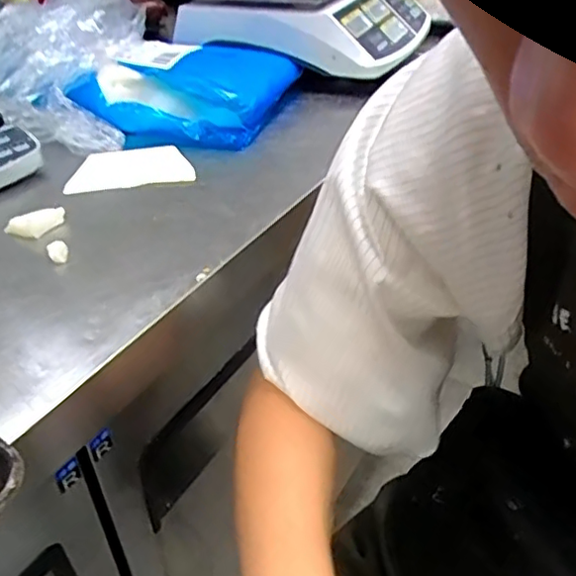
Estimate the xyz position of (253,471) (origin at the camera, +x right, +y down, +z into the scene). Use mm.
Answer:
(-20, 110, 369)

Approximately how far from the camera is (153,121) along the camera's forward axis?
64.9cm

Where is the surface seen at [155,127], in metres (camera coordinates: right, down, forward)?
(-0.139, -0.169, 0.648)

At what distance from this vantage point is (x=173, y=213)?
0.550 meters

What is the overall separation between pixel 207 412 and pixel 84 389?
179mm

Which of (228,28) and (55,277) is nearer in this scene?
(55,277)

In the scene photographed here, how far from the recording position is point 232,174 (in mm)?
603

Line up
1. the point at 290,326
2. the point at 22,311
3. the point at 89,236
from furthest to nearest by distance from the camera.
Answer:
1. the point at 89,236
2. the point at 22,311
3. the point at 290,326

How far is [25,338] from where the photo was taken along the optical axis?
413 mm

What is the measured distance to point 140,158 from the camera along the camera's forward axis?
620mm

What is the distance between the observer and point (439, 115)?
301mm

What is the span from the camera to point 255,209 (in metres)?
0.553

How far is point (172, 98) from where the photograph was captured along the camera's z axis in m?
0.662

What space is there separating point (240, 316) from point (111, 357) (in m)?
0.142

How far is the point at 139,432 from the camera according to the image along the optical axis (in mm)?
472

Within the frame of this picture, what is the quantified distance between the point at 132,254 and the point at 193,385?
0.119 m

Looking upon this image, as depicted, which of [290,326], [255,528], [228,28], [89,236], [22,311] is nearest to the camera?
[255,528]

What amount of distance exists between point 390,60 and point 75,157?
15.70 inches

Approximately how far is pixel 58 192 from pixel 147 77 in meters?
0.181

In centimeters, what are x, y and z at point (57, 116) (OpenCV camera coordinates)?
(-23.6, -17.6, 63.0)

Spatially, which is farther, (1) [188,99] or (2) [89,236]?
(1) [188,99]

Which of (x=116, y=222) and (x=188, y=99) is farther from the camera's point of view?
(x=188, y=99)

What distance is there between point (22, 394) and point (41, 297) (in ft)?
0.335
